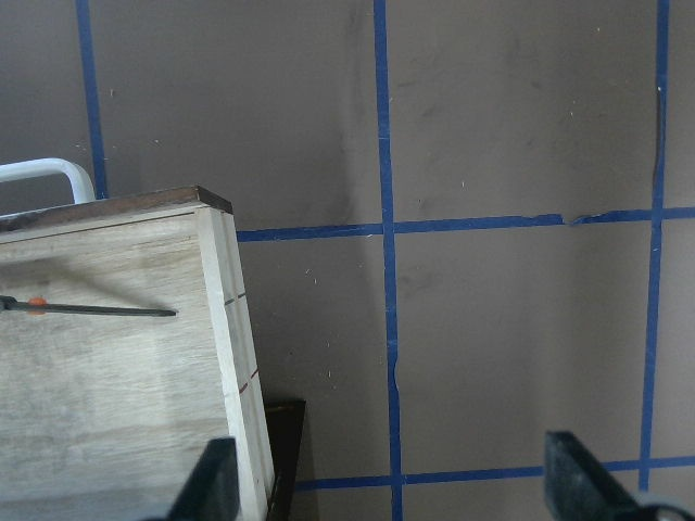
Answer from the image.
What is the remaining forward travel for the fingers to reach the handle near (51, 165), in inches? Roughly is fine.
Looks like 6 inches.

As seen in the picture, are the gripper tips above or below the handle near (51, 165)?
In the picture, the gripper tips are below the handle near (51, 165).

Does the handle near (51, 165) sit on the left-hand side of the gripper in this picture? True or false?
True

